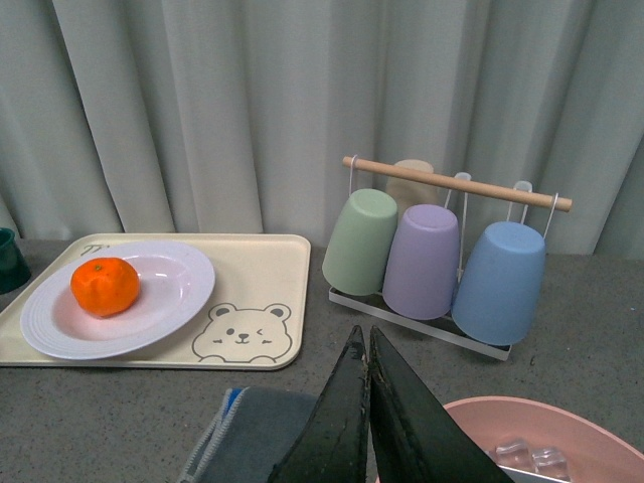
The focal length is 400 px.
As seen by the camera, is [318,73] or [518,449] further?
[318,73]

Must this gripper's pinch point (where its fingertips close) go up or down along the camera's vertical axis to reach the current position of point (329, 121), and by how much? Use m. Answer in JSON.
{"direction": "up", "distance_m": 0.188}

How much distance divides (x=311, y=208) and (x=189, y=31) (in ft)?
0.919

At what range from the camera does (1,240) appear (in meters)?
0.570

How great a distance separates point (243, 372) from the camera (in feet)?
1.414

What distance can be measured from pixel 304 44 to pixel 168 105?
206mm

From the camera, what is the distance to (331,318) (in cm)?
50.4

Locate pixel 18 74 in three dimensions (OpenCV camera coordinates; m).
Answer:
(-0.389, -0.220, 0.508)

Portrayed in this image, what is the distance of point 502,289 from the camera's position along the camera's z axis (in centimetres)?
36.1

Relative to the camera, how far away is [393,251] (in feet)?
1.352

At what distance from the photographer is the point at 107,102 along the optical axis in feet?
1.681

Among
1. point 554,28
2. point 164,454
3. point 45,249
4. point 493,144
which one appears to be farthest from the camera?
point 45,249

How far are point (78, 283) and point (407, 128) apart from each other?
0.466 m

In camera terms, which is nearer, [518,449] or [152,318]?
[518,449]

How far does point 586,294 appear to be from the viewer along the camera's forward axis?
0.542 metres

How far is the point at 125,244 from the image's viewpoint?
59.8 centimetres

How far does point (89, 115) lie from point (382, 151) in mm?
408

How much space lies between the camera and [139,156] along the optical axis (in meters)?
0.568

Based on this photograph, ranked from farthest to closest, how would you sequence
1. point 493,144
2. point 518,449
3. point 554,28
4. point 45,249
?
point 45,249 > point 493,144 > point 554,28 > point 518,449

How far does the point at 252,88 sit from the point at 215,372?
1.207 ft

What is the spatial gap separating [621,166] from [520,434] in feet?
1.456

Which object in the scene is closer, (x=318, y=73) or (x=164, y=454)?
(x=164, y=454)

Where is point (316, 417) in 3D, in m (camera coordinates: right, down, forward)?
(-0.001, 0.029, 0.069)

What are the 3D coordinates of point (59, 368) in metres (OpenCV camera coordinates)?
(-0.289, 0.135, 0.436)

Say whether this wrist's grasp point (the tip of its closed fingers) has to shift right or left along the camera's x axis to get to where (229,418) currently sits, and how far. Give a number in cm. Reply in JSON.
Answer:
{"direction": "left", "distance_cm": 9.1}

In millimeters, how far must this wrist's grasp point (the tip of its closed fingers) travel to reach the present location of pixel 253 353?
373

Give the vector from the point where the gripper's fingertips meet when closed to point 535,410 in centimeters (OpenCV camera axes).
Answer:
(14.0, 9.1, 17.4)
